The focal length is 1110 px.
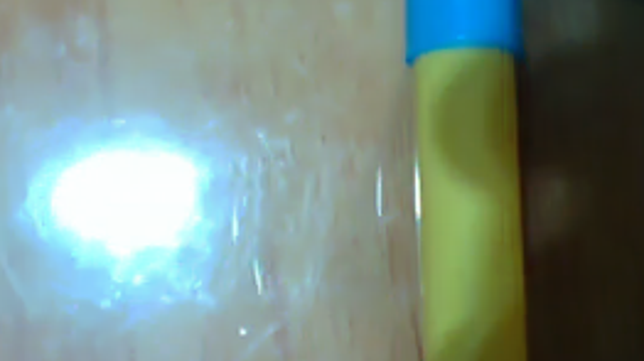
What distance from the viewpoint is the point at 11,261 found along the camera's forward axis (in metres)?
0.251

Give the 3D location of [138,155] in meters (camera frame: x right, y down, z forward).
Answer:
(-0.042, -0.006, 0.252)

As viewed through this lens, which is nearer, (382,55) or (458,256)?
(458,256)

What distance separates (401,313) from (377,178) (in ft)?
0.103

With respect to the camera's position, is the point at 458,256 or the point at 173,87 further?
the point at 173,87

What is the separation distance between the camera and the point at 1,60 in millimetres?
251

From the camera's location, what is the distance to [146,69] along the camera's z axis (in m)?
0.252

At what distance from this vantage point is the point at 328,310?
254 mm

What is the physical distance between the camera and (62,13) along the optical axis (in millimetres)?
251

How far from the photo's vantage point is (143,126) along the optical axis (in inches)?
9.92

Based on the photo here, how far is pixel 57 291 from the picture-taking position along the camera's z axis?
25.2cm

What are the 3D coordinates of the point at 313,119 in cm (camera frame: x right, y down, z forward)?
(-0.2, -1.4, 25.3)

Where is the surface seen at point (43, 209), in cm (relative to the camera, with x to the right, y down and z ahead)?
(-6.4, 0.7, 25.1)

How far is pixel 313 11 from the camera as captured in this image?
253mm

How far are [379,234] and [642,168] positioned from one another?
0.201 feet

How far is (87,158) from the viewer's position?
252 millimetres

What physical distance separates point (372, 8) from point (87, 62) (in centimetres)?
6.5

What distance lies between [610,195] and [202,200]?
0.304 ft

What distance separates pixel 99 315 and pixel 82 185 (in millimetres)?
30

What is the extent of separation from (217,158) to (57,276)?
0.045m

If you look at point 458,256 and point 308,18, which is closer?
point 458,256
